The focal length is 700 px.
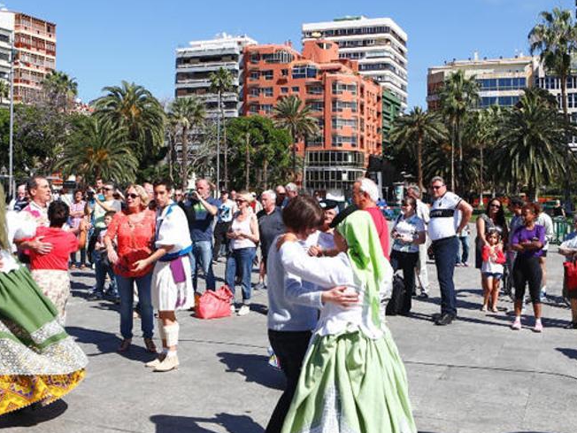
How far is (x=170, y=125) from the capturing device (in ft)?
256

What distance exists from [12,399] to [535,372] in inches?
196

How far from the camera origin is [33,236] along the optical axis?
5.70 m

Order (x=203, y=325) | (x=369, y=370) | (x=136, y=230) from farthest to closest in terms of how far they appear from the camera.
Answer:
(x=203, y=325), (x=136, y=230), (x=369, y=370)

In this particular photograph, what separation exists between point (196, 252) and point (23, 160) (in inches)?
2475

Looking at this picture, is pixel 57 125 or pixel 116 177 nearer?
pixel 116 177

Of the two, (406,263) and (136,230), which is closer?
(136,230)

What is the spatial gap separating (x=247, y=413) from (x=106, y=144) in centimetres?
5089

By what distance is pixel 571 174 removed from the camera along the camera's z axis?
57.6m

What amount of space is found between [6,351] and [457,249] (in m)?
6.92

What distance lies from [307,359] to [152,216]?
3.71 m

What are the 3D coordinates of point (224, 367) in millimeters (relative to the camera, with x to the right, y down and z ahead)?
(-649, 1521, 7034)

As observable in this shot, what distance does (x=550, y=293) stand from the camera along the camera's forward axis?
13.3 metres

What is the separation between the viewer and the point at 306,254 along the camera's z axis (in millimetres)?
4079

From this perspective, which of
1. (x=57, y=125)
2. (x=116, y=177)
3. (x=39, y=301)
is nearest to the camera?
(x=39, y=301)

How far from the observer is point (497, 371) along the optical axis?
712cm

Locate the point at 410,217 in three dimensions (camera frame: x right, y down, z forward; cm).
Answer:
(195, 1, 1131)

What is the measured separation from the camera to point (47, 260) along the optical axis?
20.8ft

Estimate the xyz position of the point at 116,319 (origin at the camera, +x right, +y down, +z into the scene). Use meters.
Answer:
(-2.42, 1.44, 9.70)

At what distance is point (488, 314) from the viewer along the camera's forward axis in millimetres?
10850

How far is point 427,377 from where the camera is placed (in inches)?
268

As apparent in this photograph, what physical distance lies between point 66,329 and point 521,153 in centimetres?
4799
